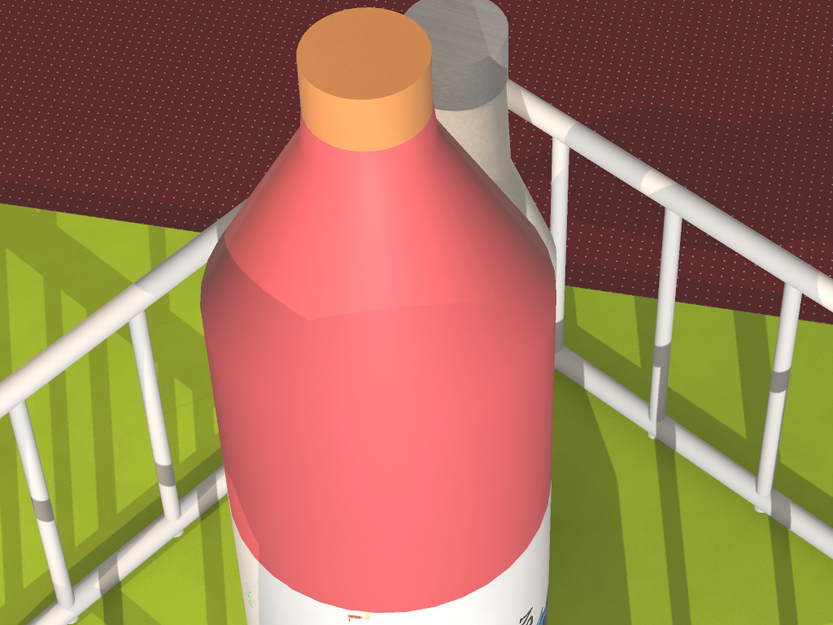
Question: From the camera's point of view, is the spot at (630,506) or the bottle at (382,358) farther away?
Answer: the spot at (630,506)

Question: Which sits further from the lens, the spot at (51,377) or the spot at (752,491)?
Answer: the spot at (752,491)

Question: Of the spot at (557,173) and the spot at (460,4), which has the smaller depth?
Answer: the spot at (460,4)

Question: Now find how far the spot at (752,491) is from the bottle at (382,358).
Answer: 11.8 inches

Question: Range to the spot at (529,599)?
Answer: 24.9 inches

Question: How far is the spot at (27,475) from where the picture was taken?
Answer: 28.4 inches

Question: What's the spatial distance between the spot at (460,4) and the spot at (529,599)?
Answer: 6.5 inches

